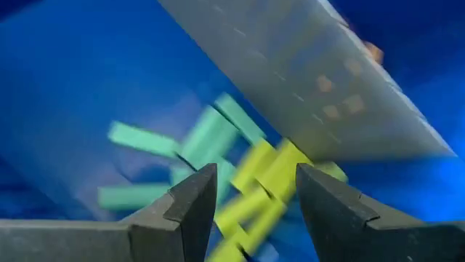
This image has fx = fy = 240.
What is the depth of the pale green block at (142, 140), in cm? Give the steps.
Real span ≈ 7.7 cm
Endpoints: (110, 130), (175, 150)
Span in the image = √((175 − 110)² + (150 − 130)²) = 68 px
Distance from the camera = focal length × real span / span in the image = 240 × 7.7 / 68 = 27.2 cm
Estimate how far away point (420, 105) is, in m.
0.26
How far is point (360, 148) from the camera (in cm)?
24.6
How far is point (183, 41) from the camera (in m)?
0.33
